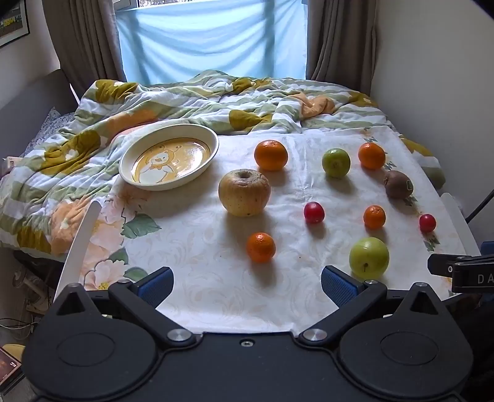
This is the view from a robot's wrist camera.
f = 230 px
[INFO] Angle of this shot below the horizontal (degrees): 48
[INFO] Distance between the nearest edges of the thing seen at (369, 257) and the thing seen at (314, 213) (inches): 2.5
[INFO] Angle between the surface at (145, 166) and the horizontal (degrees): 2
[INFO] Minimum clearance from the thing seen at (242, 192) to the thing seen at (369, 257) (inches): 4.9
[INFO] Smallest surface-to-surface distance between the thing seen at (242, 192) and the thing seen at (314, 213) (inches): 2.2
